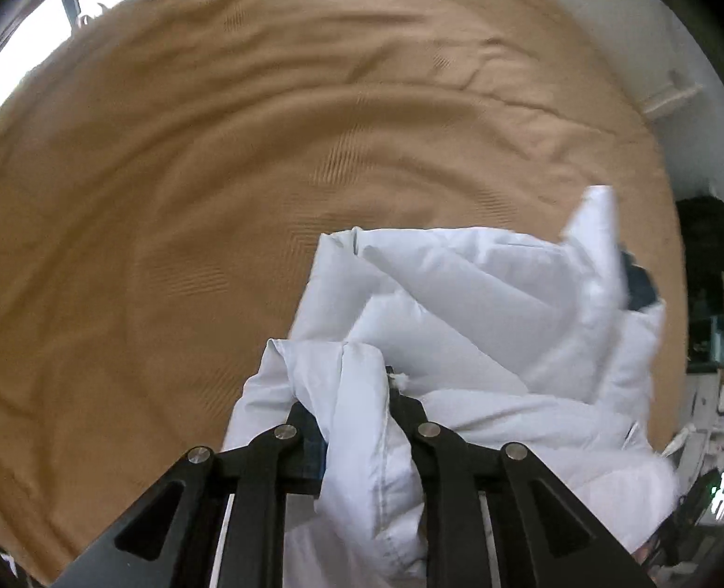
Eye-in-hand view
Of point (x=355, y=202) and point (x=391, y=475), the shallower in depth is point (x=391, y=475).
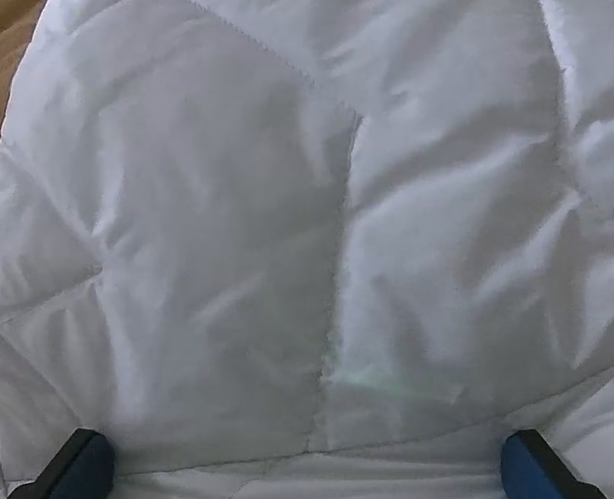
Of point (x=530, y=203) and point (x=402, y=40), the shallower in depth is point (x=530, y=203).
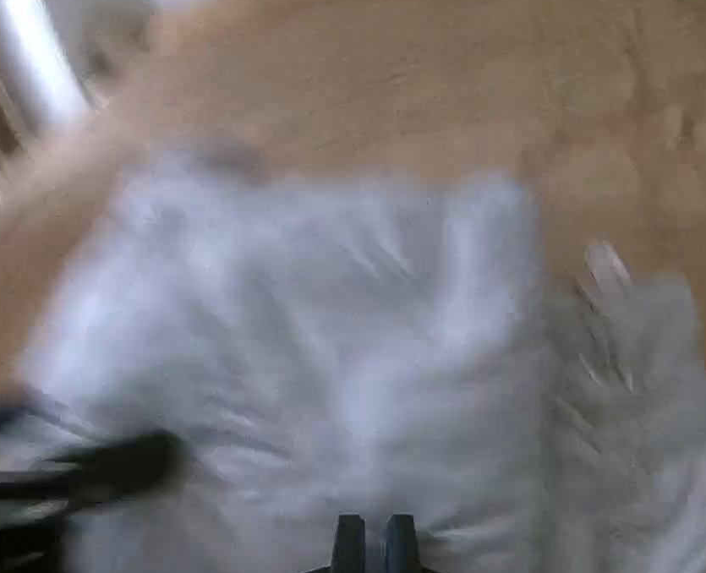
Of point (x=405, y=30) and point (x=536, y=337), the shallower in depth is point (x=536, y=337).
